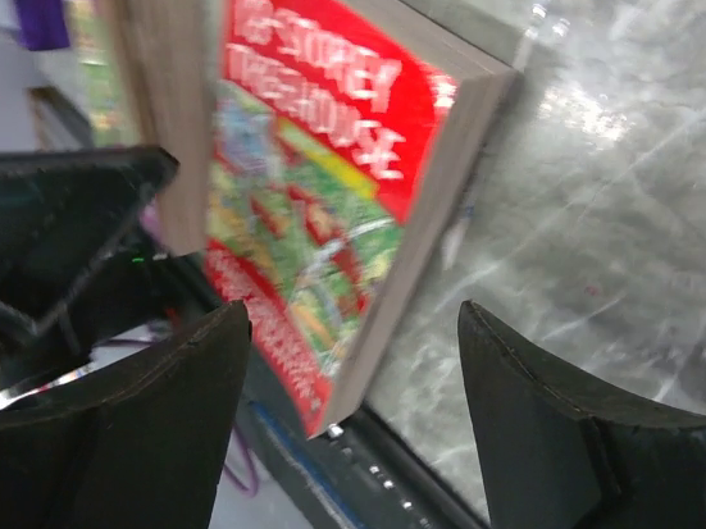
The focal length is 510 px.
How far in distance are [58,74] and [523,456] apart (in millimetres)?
537

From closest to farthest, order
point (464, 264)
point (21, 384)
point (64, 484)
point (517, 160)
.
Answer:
point (64, 484)
point (517, 160)
point (464, 264)
point (21, 384)

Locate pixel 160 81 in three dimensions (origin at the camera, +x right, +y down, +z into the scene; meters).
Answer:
(-0.100, -0.096, 0.262)

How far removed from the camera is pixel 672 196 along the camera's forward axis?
124 mm

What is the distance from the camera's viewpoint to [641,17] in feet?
0.378

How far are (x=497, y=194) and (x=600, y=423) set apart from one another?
4.38 inches

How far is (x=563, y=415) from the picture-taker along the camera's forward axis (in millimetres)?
68

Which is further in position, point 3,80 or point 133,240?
point 3,80

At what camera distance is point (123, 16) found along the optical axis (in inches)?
9.39

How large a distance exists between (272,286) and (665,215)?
7.10 inches

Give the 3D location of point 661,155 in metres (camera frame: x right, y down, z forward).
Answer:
(0.078, -0.027, 0.122)

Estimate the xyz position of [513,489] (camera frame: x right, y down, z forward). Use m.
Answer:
(0.030, 0.042, 0.092)

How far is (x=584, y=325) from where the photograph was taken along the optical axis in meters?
0.155

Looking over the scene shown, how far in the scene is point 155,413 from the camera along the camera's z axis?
87 millimetres

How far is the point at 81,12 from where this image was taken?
310mm

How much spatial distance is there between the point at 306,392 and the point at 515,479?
0.577 ft

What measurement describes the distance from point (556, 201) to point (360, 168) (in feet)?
0.211

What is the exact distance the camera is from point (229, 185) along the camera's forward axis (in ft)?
0.848

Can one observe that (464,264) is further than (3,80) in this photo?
No

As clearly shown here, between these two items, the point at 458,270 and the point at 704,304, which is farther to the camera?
the point at 458,270

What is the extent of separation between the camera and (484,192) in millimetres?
166

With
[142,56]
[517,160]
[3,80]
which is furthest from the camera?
[3,80]

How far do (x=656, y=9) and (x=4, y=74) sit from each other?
2.004ft
